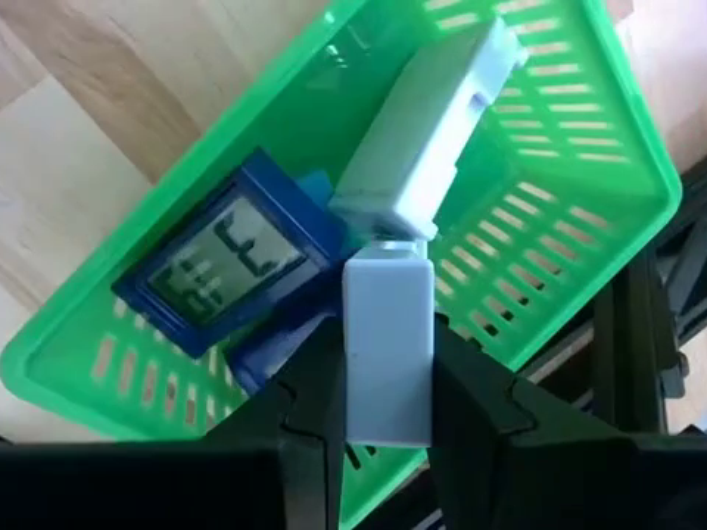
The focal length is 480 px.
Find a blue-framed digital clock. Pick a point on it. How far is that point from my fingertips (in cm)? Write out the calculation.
Where the fingertips would meet: at (392, 344), depth ≈ 10.9 cm
Blue-framed digital clock: at (257, 242), depth ≈ 13.0 cm
Forward = object depth − fingertip depth = 13.0 − 10.9 = 2.1 cm
Right of the fingertips ≈ -3.5 cm
Down from the fingertips ≈ -2.4 cm
Distance = √(forward² + right² + down²) = √(2.1² + (-3.5)² + (-2.4)²) = 4.7 cm
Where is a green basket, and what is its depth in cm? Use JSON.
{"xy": [564, 193], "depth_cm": 17.5}
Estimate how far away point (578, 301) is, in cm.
15.6
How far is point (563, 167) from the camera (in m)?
0.170
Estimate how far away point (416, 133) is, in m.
0.130
